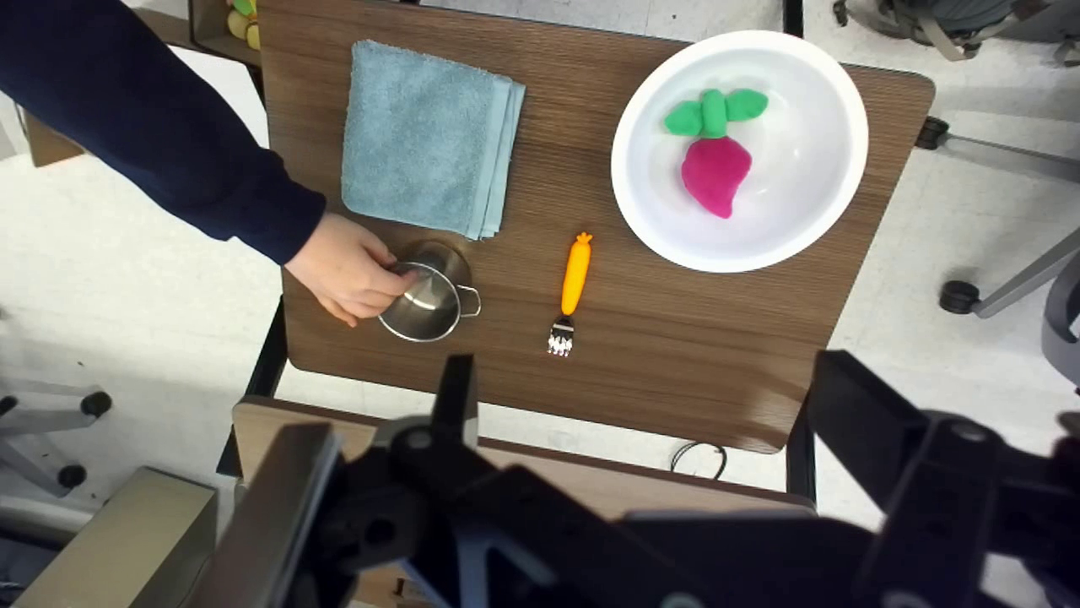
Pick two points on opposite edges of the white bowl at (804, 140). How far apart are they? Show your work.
Real size ~ 20.9 cm
Edges: (612, 152), (866, 152)
Size in pixels = 866 - 612 = 254 px
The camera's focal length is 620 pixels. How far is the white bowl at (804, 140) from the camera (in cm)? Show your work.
Depth = focal length * real size / size in pixels = 620 * 20.9 / 254 = 51.0 cm
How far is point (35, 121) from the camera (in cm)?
112.9
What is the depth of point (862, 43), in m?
1.13
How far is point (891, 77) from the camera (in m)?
0.54
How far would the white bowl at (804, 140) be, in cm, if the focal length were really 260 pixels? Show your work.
Depth = focal length * real size / size in pixels = 260 * 20.9 / 254 = 21.4 cm
